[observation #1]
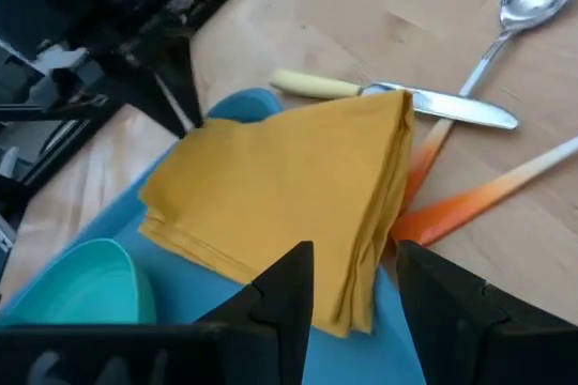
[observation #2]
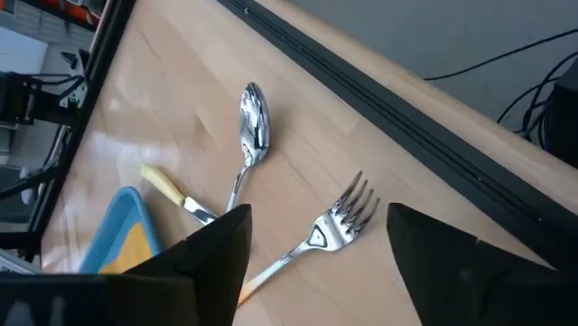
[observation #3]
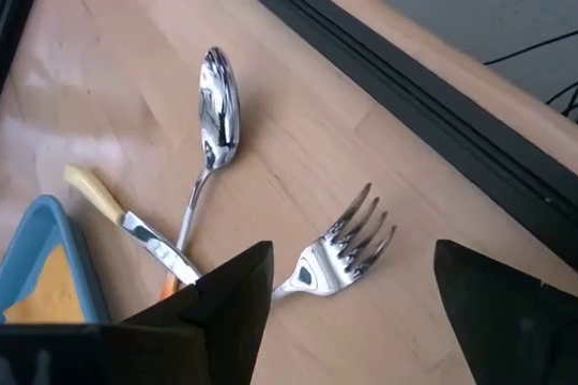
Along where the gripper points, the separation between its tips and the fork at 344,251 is 37 mm.
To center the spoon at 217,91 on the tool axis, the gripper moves 64 mm to the left and 43 mm up.
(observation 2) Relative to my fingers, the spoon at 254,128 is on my left.
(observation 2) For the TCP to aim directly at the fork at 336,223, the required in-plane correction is 20 mm to the right and 46 mm down.
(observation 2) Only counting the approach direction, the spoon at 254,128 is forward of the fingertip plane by 133 mm.
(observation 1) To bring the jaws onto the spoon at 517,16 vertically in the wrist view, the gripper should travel 82 mm up.
